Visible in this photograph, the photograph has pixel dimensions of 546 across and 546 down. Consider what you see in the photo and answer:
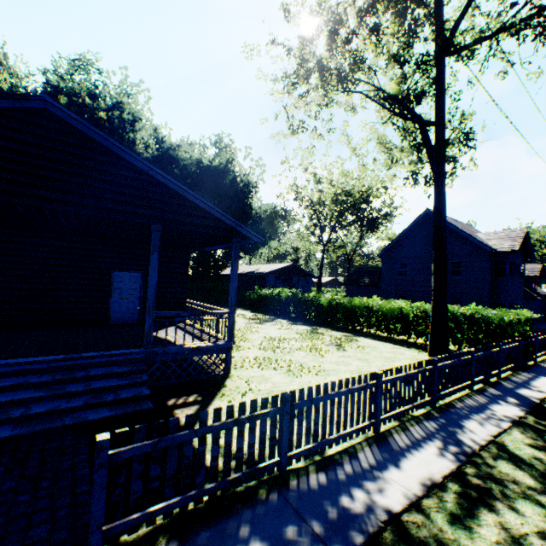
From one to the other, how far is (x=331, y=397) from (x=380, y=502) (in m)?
1.57

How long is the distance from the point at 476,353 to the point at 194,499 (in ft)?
31.1

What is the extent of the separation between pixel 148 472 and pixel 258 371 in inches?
210

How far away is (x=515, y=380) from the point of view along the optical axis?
381 inches

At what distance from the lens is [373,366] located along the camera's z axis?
35.3ft

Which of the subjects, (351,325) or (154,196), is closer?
(154,196)

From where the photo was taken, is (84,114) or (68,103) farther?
(68,103)

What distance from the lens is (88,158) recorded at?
667 centimetres

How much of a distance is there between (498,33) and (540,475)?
14.7 m

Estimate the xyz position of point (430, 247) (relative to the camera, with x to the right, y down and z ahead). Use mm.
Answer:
(15675, -2506, 27188)

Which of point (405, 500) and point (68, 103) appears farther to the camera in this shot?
point (68, 103)

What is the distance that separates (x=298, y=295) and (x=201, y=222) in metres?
17.1

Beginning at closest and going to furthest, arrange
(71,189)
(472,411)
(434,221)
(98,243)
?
1. (71,189)
2. (472,411)
3. (98,243)
4. (434,221)

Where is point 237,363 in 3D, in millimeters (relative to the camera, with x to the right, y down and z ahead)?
(-1326, 3372, 10227)

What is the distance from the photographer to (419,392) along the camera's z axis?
272 inches

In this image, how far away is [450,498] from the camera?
3.93 meters

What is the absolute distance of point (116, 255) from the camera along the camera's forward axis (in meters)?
11.4

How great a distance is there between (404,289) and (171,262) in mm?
25016

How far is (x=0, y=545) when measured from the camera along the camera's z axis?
301cm

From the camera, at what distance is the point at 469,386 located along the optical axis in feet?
28.3

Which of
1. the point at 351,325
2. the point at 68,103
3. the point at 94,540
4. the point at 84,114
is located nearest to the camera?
the point at 94,540

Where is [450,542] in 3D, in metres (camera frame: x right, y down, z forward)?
(2.10, 3.19, 3.24)

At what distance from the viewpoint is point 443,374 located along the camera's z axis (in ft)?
25.0
